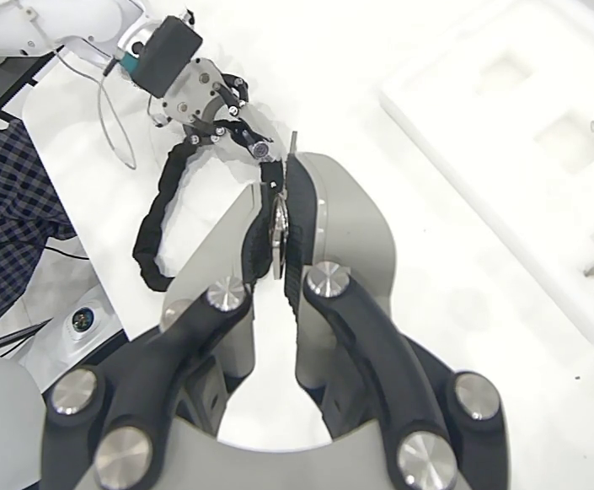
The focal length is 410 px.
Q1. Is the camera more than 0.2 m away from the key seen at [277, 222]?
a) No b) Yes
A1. a)

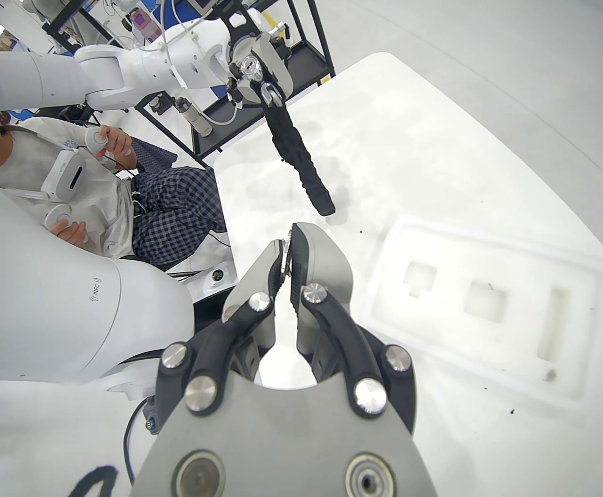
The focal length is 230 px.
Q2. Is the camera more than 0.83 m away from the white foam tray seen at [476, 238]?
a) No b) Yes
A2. a)

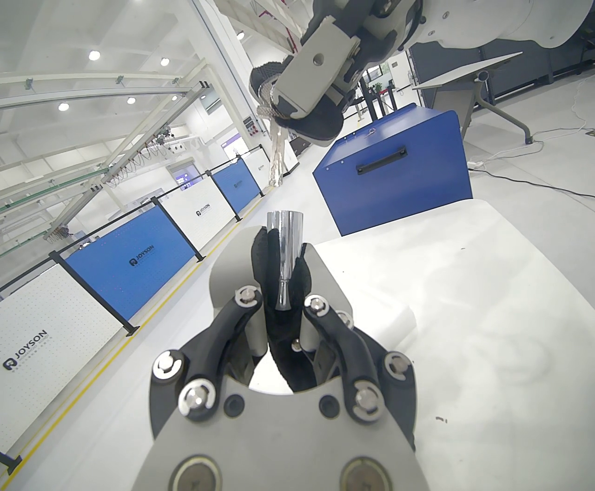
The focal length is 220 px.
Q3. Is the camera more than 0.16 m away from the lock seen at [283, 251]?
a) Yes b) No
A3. b)

